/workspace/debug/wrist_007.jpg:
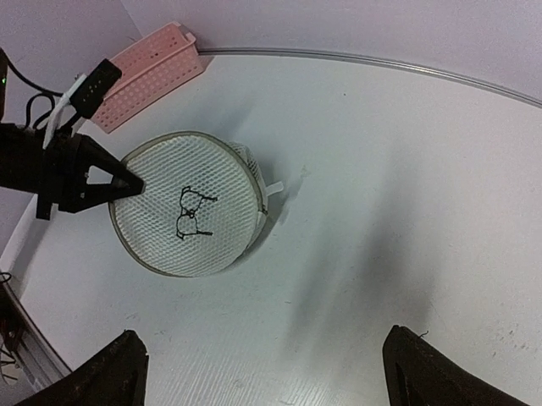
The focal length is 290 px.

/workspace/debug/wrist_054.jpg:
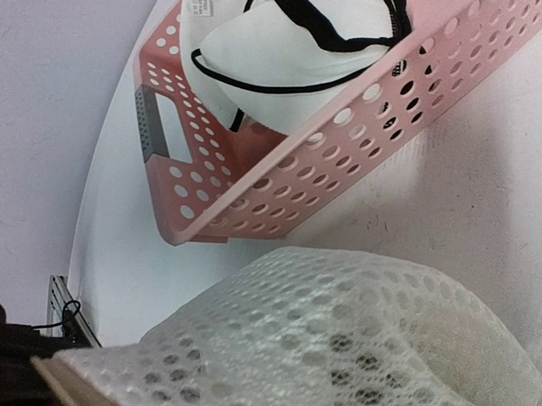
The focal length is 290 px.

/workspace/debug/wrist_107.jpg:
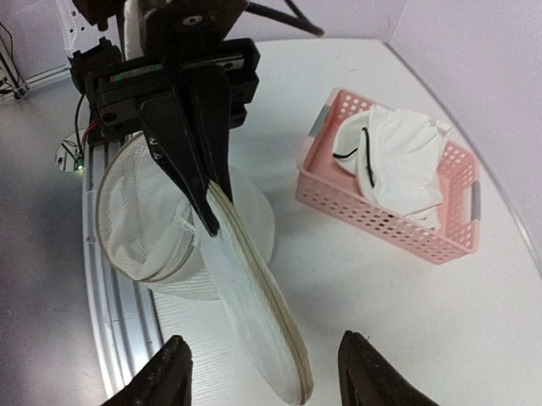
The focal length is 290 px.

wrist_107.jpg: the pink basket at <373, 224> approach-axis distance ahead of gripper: 28.1 centimeters
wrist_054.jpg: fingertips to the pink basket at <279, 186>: right: 0.6 centimeters, up: 3.7 centimeters, forward: 5.9 centimeters
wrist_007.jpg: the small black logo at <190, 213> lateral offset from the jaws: left: 7.7 centimeters
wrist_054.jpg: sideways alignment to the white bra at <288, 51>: right: 1.5 centimeters
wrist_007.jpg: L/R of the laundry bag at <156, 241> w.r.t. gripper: left
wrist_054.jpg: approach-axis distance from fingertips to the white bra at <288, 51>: 13.9 centimeters
